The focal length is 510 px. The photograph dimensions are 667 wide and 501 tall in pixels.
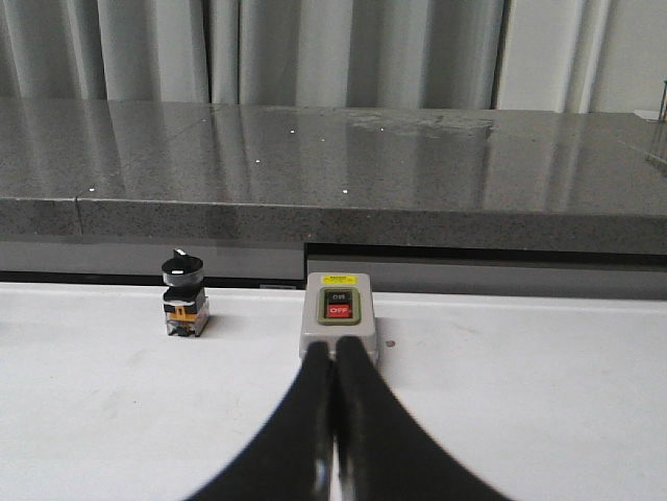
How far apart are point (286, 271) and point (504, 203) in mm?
234

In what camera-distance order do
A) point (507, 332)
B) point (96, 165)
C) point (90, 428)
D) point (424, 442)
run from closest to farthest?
1. point (424, 442)
2. point (90, 428)
3. point (507, 332)
4. point (96, 165)

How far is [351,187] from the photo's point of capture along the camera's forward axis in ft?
1.833

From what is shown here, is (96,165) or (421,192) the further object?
(96,165)

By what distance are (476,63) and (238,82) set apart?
1.632 ft

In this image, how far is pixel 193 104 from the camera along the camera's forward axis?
1045 mm

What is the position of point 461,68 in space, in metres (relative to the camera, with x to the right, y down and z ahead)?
(0.275, -0.356, 1.083)

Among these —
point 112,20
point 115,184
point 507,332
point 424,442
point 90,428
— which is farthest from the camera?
point 112,20

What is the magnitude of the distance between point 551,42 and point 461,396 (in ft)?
2.868

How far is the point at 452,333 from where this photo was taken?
470 mm

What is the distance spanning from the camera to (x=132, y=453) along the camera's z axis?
339mm

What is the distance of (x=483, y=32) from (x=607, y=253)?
67.0cm

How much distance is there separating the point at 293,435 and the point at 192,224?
0.456 metres

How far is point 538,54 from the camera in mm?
1035

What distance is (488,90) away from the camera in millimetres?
1086

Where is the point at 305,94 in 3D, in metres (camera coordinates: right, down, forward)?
(-0.053, -0.314, 1.123)

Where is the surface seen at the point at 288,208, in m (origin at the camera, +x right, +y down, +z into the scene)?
(-0.041, -0.029, 0.498)

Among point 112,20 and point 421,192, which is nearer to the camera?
point 421,192

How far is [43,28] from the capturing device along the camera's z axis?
107.5 centimetres

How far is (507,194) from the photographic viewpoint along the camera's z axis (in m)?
0.541

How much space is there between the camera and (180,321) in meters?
0.451

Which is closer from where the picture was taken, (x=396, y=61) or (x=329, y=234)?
(x=329, y=234)

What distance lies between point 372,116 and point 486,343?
620 mm
